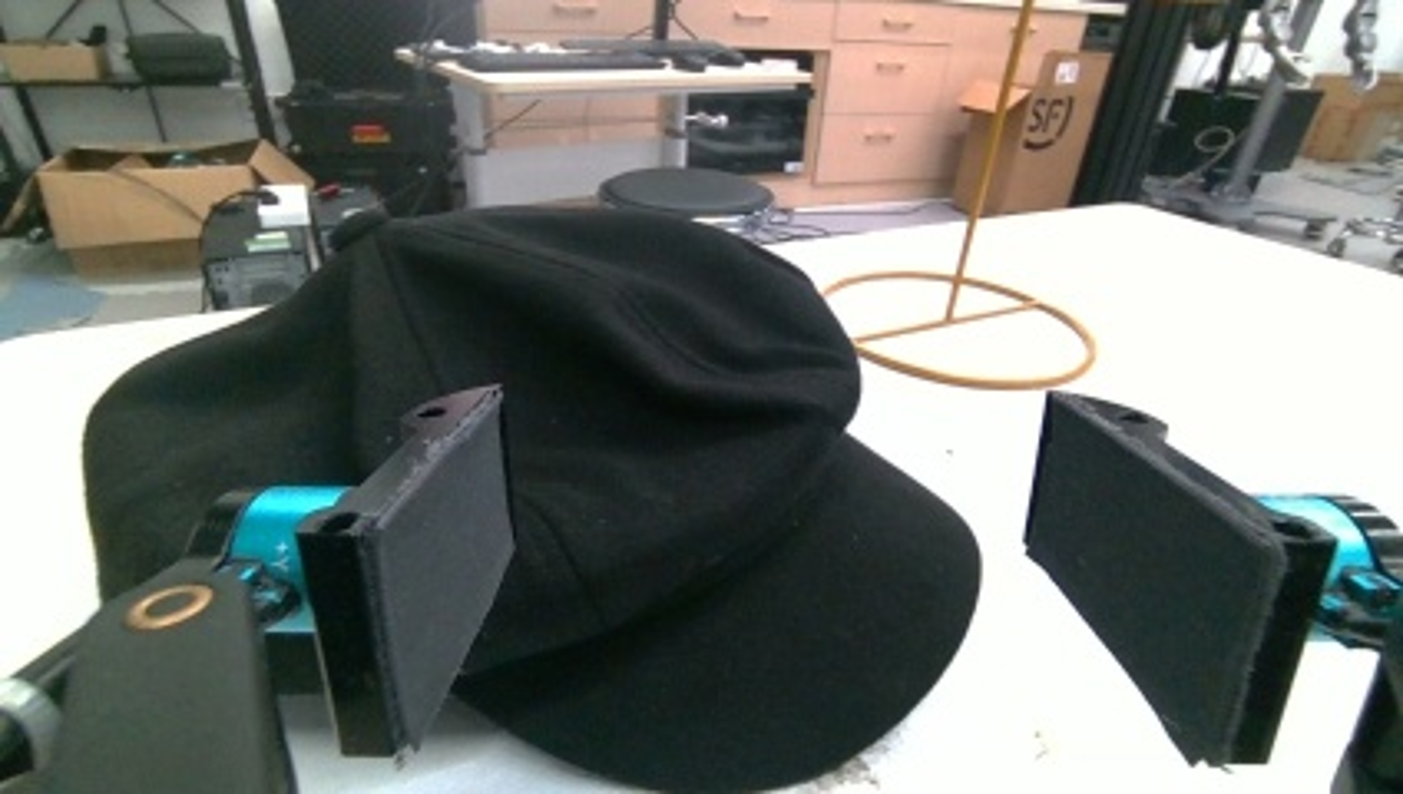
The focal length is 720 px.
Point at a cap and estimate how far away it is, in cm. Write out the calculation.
Position in the image: (630, 448)
Edge pixels: (466, 699), (638, 212)
Size in the image = √((638 - 466)² + (699 - 212)²) = 516 px
True size ≈ 15.5 cm
Distance from the camera = focal length × true size / size in the image = 720 × 15.5 / 516 = 21.6 cm
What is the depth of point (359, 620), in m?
0.066
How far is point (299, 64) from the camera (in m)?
2.499
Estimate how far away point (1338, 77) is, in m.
3.943
